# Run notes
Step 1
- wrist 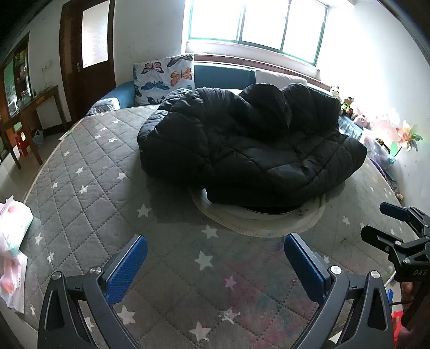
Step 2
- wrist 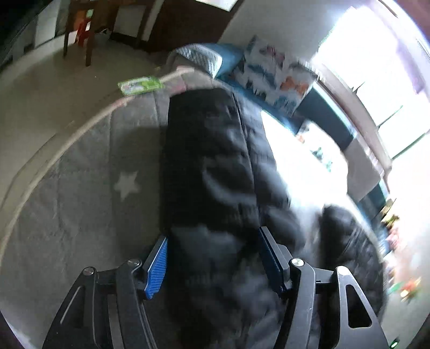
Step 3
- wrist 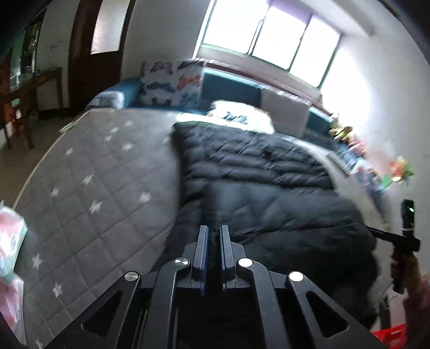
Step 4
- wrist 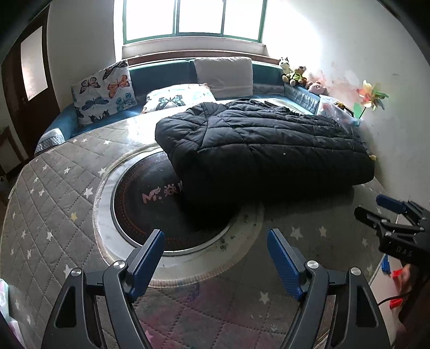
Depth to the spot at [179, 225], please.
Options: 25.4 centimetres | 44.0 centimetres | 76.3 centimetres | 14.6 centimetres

25.4 centimetres

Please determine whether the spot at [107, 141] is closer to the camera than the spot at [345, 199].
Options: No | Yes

No

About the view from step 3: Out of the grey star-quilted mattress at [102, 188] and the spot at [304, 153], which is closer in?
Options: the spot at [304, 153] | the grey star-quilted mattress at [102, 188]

the grey star-quilted mattress at [102, 188]

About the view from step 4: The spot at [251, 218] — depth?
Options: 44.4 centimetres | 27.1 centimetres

27.1 centimetres

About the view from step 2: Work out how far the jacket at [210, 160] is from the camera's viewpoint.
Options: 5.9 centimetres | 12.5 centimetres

12.5 centimetres

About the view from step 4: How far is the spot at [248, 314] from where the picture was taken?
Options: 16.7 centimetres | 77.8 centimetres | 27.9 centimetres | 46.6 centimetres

16.7 centimetres

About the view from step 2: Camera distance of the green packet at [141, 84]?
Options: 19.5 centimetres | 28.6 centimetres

19.5 centimetres

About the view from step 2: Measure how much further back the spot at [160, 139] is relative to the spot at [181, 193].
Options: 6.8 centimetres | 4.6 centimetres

4.6 centimetres

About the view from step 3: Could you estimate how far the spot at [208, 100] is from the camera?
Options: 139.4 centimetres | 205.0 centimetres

139.4 centimetres

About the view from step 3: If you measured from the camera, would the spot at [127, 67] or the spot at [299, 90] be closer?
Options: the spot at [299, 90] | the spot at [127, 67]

the spot at [127, 67]

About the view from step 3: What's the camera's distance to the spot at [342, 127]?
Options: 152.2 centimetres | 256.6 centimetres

152.2 centimetres

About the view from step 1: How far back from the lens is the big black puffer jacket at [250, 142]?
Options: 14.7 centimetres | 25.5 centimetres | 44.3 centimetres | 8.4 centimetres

25.5 centimetres

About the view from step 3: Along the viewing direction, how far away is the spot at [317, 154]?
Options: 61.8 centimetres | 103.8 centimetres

61.8 centimetres

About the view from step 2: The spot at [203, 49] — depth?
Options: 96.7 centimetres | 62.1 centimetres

62.1 centimetres

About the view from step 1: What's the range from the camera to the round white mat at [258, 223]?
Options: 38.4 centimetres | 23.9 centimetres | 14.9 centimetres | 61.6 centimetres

23.9 centimetres

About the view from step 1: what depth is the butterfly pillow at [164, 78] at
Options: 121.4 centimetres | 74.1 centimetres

121.4 centimetres

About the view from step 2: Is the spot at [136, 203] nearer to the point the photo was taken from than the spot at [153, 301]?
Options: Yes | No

No

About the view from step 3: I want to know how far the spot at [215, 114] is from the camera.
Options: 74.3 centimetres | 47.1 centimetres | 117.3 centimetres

117.3 centimetres

